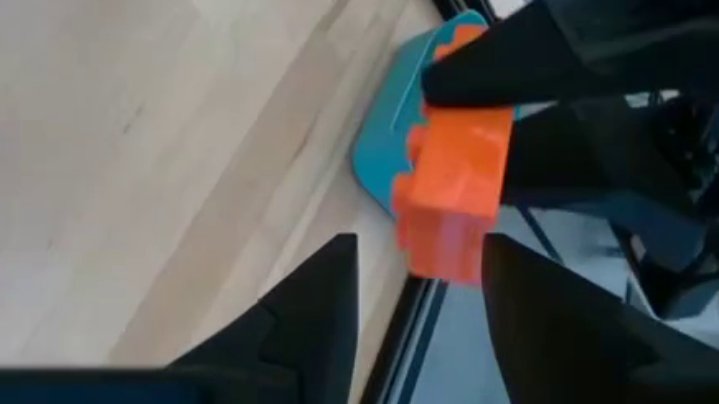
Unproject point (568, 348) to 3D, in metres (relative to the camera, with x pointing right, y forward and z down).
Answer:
(0.028, 0.072, 0.020)

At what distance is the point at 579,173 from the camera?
159 millimetres

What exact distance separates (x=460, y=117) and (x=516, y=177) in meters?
0.038

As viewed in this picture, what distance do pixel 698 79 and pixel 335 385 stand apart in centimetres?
10.4

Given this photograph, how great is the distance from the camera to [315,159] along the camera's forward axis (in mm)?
466

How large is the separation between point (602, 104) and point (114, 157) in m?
0.283

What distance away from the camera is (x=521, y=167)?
0.160 meters

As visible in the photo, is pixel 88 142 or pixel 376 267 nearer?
pixel 88 142

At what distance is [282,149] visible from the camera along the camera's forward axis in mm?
438

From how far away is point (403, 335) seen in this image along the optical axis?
1.757 ft

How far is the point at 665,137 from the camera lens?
16.9 centimetres

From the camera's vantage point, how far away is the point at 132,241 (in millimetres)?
342

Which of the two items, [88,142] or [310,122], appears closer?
[88,142]

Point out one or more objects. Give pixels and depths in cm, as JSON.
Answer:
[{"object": "block", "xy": [454, 188], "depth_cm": 11.9}]

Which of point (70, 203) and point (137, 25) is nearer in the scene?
point (70, 203)

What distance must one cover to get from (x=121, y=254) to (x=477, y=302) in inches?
82.21

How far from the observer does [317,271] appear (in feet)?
0.291

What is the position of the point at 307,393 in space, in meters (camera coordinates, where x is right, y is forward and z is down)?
(-0.007, 0.068, 0.024)
